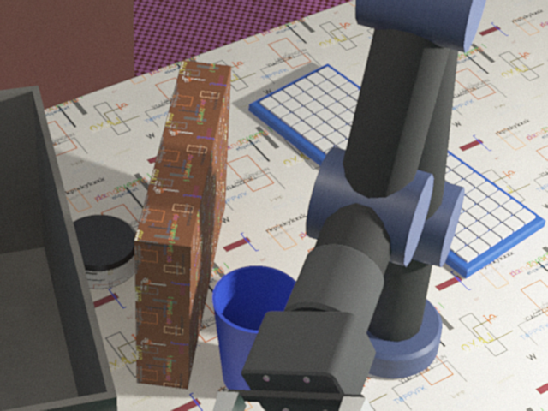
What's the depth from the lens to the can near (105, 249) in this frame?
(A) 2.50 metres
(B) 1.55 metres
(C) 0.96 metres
(B)
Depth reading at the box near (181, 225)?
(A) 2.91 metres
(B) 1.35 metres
(B)
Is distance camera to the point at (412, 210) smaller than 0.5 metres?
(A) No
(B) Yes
(A)
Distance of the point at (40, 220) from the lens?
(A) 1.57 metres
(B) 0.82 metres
(A)
